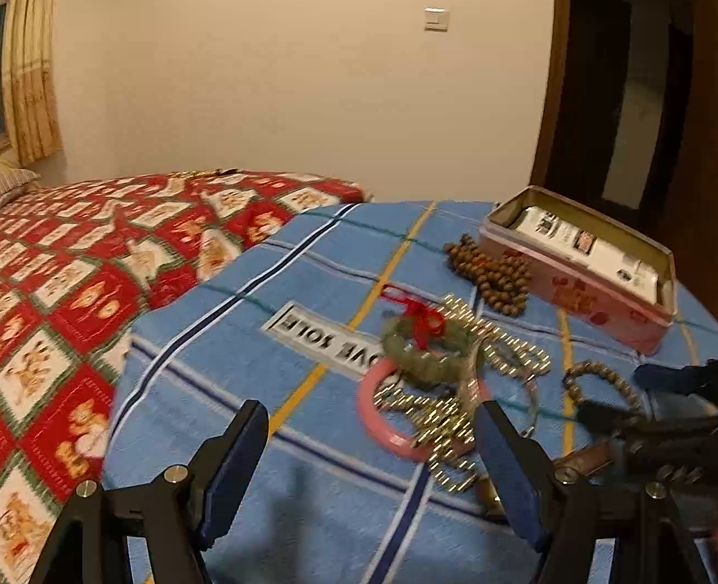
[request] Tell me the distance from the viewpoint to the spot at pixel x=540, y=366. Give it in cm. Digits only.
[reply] 20
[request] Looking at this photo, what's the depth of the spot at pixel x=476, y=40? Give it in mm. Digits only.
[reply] 937
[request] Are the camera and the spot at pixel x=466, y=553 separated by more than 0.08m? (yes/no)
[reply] Yes
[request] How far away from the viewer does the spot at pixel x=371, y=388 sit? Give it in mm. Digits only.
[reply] 186
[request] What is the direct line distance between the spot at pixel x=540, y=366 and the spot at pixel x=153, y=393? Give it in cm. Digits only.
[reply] 24
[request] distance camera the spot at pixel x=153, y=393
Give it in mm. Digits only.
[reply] 157
